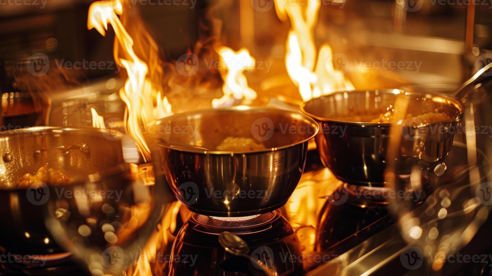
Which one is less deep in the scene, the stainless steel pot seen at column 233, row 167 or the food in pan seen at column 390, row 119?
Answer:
the stainless steel pot
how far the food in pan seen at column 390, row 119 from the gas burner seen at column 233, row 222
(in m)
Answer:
~0.261 m
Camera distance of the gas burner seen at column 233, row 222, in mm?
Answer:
The depth is 824 mm.
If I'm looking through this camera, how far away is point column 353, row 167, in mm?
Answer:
Looks like 871 mm.
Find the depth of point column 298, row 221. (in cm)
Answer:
Close to 84.2 cm.
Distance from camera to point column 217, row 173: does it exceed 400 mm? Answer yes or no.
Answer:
yes
